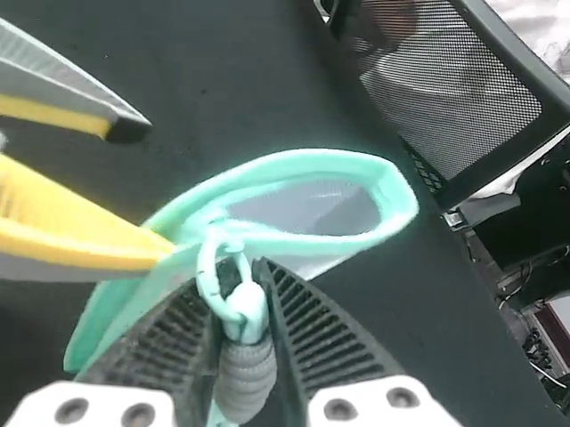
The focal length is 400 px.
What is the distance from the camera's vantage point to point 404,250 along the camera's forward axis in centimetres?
46.7

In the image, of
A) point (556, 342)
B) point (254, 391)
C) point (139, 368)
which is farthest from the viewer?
point (556, 342)

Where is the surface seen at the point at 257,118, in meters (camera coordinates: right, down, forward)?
(-0.025, -0.102, 0.464)

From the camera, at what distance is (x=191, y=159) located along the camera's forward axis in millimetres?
399

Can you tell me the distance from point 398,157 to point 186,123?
0.934 ft

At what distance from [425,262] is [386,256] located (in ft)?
0.185

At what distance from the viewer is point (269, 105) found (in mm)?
483

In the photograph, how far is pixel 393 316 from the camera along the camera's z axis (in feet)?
1.362

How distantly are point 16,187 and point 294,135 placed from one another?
0.387m

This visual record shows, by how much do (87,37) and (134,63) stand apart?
0.164 feet

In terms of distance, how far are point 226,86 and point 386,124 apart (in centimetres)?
23.3

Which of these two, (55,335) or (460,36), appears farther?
(460,36)

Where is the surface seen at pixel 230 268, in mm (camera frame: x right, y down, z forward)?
(-16, 19, 129)

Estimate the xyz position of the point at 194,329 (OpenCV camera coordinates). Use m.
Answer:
(-0.021, 0.030, 0.099)

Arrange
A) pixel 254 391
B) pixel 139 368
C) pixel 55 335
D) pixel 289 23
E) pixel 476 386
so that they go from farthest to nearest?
pixel 289 23 → pixel 476 386 → pixel 55 335 → pixel 254 391 → pixel 139 368

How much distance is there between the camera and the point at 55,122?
0.156 metres

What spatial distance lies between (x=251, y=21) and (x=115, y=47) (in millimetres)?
198

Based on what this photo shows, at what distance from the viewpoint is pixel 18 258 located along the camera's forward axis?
0.345ft

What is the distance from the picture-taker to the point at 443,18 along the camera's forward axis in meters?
0.496

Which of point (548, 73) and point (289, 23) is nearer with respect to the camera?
point (548, 73)

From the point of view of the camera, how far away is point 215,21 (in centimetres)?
51.2

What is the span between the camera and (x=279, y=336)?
10.2cm

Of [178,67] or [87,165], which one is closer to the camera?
[87,165]
